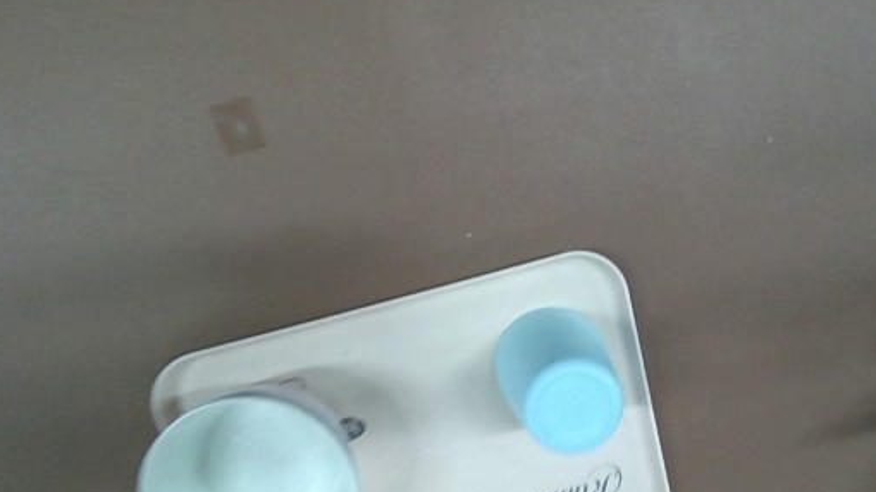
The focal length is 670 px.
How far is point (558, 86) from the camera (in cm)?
40.3
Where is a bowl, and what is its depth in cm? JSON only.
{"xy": [246, 489], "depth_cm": 42.0}
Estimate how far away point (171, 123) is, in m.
0.380
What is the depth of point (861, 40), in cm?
42.1
